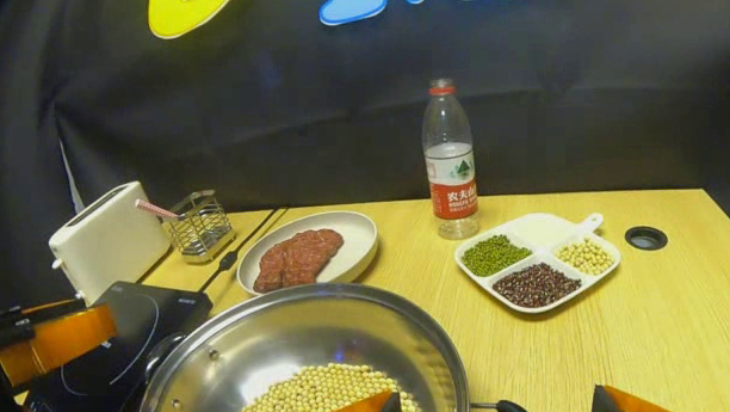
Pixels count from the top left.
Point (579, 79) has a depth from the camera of 450 millimetres.
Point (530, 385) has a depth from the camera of 250 millimetres.
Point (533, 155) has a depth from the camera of 529 millimetres.
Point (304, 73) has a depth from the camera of 615 millimetres.
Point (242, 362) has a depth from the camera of 331 millimetres.
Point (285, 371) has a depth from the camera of 330 millimetres.
